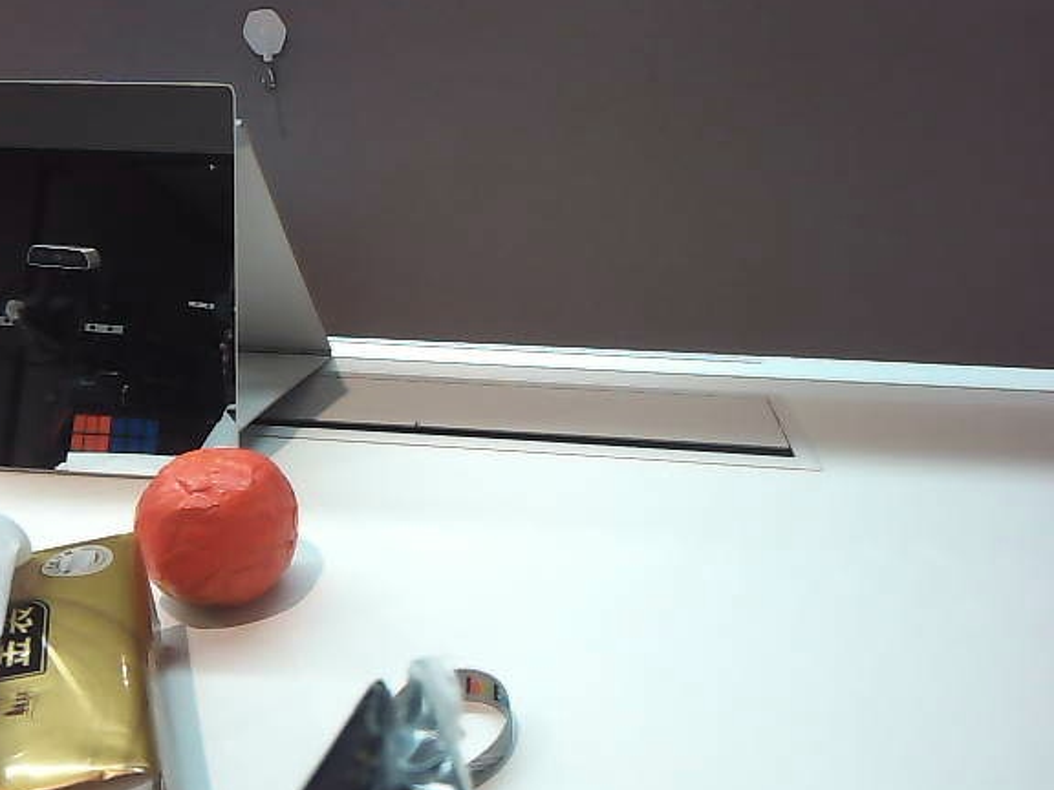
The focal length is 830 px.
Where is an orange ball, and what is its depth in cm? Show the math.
Position in the image: (218, 511)
Endpoints: (136, 526), (295, 526)
Apparent size = 295 - 136 = 159 px
Real size: about 6.9 cm
Depth = focal length * real size / apparent size = 830 * 6.9 / 159 = 36.0 cm
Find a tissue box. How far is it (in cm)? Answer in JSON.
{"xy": [72, 659], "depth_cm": 27.1}
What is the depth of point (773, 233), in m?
0.616
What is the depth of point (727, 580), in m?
0.416
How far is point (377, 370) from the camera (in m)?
0.669
